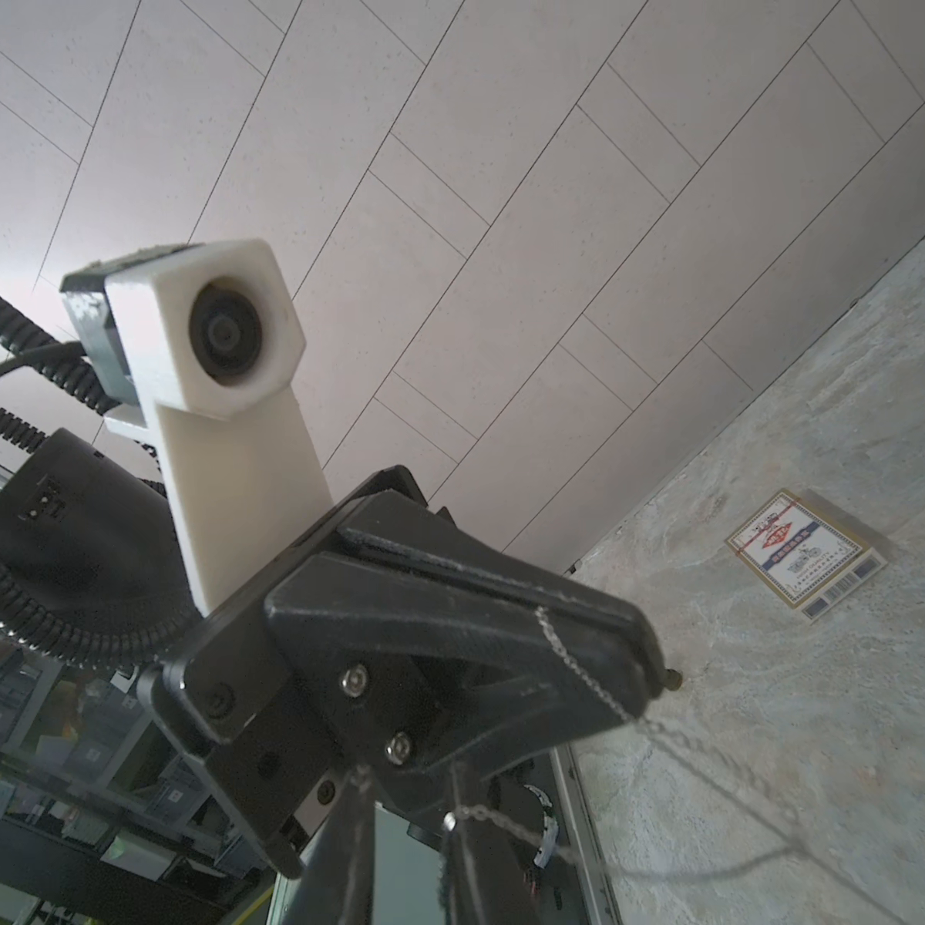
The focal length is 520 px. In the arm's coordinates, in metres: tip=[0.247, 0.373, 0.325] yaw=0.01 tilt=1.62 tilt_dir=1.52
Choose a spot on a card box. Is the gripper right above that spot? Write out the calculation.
Card box: pixel (807, 553)
Where the gripper would land: right of the picture
Offset right in the picture ≈ 0.100 m (measured parallel to the ground, though from here the point appears left of the landing spot)
Offset up in the picture ≈ 0.273 m
Picture right, in the arm's axes = (cos(yaw), sin(yaw)) = (cos(0.01), sin(0.01)) = (1.000, 0.010)
Picture up, in the arm's axes = (-sin(yaw), cos(yaw)) = (-0.010, 1.000)
Move = offset right × picture right + offset up × picture up = 0.100 × (1.000, 0.010) + 0.273 × (-0.010, 1.000) = (0.097, 0.274) m
Goal = tip + move = (0.247, 0.373) + (0.097, 0.274) = (0.344, 0.647) m
Length of the move = √(0.097² + 0.274²) = 0.291 m
Lined up (within 0.02 m)? 0.291 ≥ 0.02, so no
